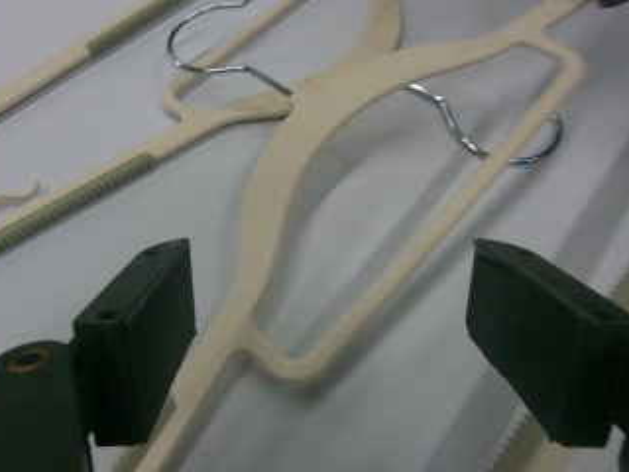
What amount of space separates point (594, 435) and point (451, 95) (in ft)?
0.517

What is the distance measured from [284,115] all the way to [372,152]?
0.041 meters

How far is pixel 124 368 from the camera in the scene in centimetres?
6.5

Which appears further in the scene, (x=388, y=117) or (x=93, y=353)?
(x=388, y=117)

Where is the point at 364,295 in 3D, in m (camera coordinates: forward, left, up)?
(0.144, -0.017, -0.020)

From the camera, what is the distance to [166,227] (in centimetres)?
15.5

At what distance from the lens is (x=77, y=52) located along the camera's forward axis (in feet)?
0.658

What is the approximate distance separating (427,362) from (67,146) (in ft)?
0.537

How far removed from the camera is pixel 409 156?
17.6 centimetres

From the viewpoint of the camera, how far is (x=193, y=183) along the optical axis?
16.5 cm

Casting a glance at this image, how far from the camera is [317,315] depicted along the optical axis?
140 millimetres

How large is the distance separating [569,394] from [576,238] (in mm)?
108

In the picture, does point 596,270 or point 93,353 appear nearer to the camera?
point 93,353

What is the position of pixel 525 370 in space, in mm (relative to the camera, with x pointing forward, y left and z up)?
(81, -39, -25)

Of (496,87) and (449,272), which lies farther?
(496,87)

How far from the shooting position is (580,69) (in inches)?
7.78

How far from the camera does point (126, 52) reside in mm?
205

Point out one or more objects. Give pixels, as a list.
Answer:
- cream hanger (343, 185)
